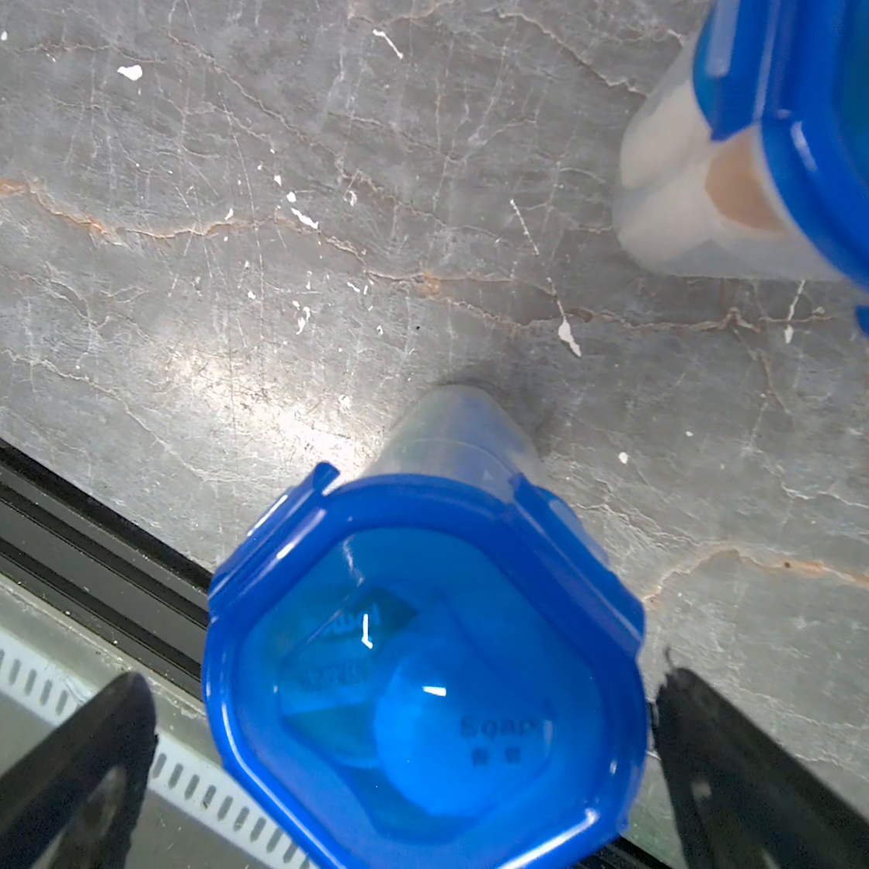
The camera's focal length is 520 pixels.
- left or right of the jaws: the container at (481, 773)
- right
